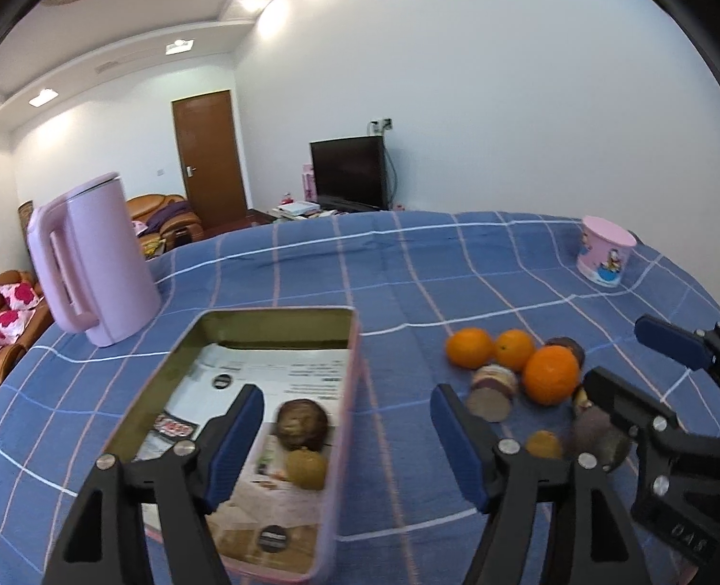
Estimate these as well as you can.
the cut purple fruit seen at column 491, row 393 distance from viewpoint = 171 millimeters.
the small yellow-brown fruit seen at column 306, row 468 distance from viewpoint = 142 millimeters.
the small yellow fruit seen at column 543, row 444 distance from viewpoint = 136 millimeters.
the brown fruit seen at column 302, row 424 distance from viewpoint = 163 millimeters.
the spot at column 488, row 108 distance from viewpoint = 1024 millimeters.
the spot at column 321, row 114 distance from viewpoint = 2005 millimeters.
